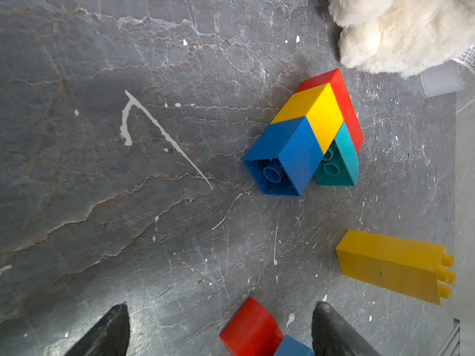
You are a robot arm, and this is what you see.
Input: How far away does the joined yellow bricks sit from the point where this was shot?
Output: ~202 millimetres
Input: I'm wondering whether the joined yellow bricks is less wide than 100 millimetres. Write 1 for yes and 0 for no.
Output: 1
